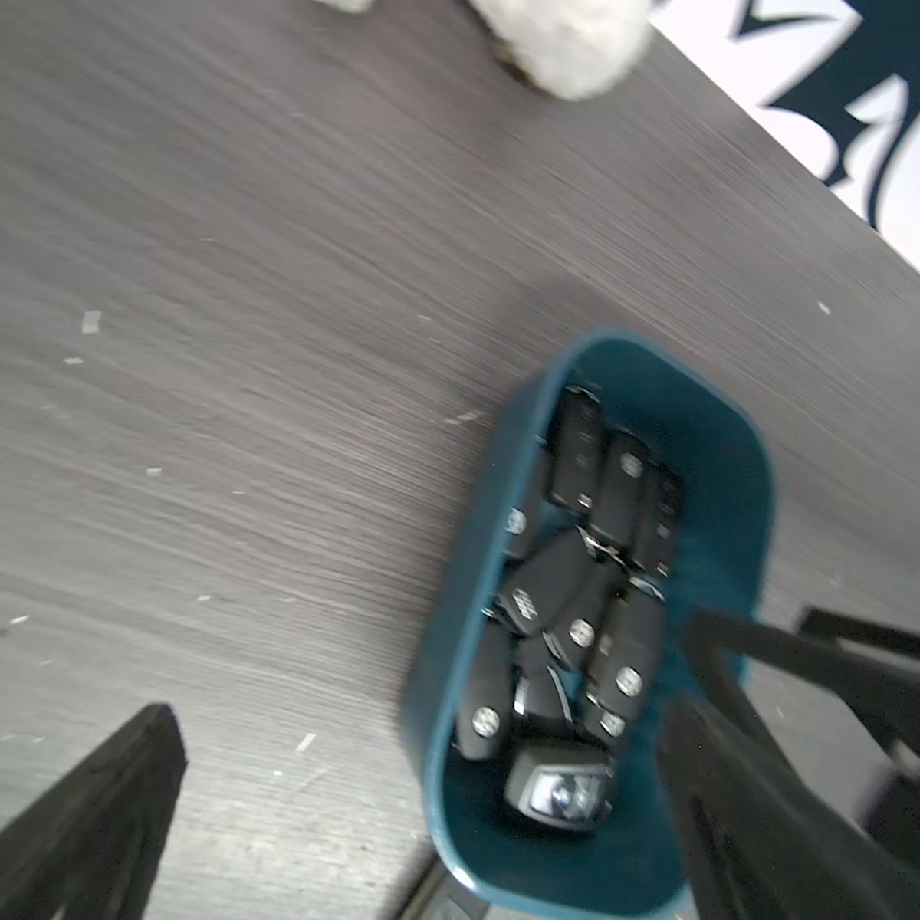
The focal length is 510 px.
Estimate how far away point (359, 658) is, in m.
0.26
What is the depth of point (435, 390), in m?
0.29
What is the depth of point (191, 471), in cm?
23.8
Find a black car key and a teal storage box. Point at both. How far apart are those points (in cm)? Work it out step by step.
Black car key: pixel (578, 413), depth ≈ 29.9 cm
Teal storage box: pixel (613, 873), depth ≈ 25.5 cm
Gap in the image plane ≈ 21.6 cm
Depth gap = 29.9 − 25.5 = 4.4 cm
Distance = √(gap in the image plane² + depth gap²) = √(21.6² + 4.4²) = 22.0 cm
